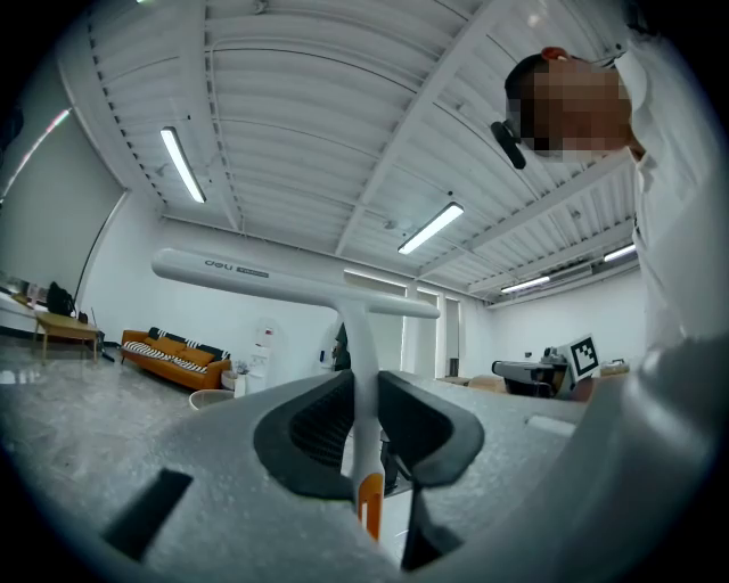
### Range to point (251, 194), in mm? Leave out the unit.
2059

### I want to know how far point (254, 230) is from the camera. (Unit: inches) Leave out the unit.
107.2

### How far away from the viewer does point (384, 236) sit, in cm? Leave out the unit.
283.6

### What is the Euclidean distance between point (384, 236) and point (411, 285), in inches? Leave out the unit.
65.8

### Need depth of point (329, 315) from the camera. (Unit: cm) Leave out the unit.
304.5

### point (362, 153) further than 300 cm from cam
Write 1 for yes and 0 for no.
0

